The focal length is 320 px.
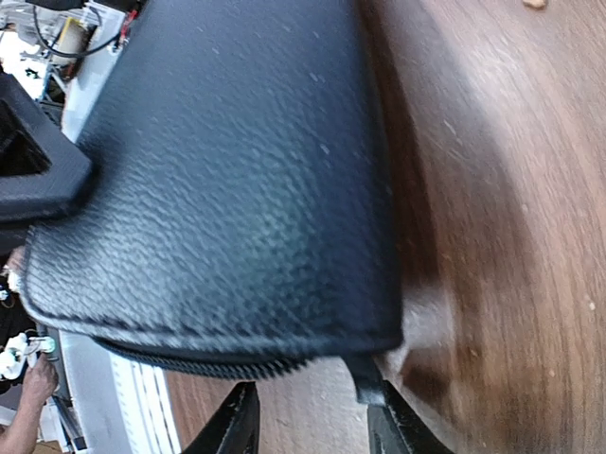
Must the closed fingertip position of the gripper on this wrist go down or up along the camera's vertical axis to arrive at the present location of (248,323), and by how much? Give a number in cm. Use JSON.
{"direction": "up", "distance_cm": 3.9}

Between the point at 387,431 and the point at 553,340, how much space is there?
0.180ft

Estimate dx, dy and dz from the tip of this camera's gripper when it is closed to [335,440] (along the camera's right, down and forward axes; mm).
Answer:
(10, 35, 21)

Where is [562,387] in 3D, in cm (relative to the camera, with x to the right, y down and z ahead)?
(7.6, 4.8, 6.6)

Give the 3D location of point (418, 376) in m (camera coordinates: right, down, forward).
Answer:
(0.037, 0.051, 0.095)

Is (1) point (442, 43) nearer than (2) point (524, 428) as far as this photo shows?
No

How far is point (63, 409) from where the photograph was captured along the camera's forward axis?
1.818ft

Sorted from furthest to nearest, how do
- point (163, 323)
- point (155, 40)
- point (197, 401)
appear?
1. point (197, 401)
2. point (155, 40)
3. point (163, 323)

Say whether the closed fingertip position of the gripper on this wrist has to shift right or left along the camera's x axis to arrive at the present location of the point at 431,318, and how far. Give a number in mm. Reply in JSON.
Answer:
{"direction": "right", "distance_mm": 38}

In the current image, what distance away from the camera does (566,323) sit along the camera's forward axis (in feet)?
0.22

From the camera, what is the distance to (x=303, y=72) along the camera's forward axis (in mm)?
69

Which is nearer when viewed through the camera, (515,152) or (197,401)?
(515,152)

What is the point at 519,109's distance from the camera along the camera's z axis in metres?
0.08

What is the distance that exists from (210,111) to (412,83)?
0.07 meters

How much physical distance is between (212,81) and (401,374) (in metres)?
0.11

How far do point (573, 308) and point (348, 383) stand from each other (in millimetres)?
83

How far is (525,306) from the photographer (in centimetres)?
7.7

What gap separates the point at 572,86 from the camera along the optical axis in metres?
0.07

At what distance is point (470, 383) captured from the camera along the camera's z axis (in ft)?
0.28

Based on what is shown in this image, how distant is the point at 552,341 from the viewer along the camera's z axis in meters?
0.07

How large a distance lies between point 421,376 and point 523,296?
0.04m

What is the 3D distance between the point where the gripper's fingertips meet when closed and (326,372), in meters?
0.03

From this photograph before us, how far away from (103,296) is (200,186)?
0.107 feet

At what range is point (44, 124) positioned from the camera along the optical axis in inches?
3.13

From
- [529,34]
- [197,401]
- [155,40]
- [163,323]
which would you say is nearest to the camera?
[163,323]

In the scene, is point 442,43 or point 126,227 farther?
point 442,43

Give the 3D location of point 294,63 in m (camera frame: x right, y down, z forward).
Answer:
(-0.003, -0.039, 0.071)
